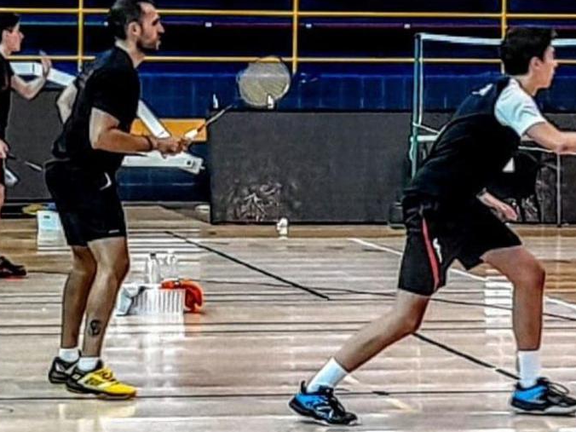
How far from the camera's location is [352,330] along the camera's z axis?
10464mm

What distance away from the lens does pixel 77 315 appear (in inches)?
325

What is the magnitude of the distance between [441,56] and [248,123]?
13.9 ft

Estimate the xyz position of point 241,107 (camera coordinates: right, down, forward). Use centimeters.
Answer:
(-50, -116, 1955)

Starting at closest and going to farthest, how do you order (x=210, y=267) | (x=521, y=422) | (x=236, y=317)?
(x=521, y=422)
(x=236, y=317)
(x=210, y=267)

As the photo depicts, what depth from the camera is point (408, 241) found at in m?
7.41

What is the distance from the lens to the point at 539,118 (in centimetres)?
713

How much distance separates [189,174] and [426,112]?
177 inches

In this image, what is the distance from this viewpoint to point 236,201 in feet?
63.2

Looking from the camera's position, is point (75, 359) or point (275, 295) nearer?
point (75, 359)

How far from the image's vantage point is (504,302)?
1193 centimetres

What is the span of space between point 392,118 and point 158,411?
12.0 meters

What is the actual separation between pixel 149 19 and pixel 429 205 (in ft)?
5.11

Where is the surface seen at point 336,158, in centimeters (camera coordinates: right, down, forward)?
(51, -61, 1933)

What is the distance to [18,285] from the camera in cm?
1291

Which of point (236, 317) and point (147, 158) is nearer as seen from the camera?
point (236, 317)

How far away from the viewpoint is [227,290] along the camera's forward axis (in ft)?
41.5

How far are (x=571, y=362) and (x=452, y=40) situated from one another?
858 cm

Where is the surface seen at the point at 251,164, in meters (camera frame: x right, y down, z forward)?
(-0.38, -0.54, 19.22)

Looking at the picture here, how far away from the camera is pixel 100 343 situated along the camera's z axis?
8.09 m

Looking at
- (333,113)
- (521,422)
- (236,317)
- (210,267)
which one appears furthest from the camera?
(333,113)

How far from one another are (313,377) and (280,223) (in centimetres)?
1049

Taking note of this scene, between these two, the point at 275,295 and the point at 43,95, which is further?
the point at 43,95
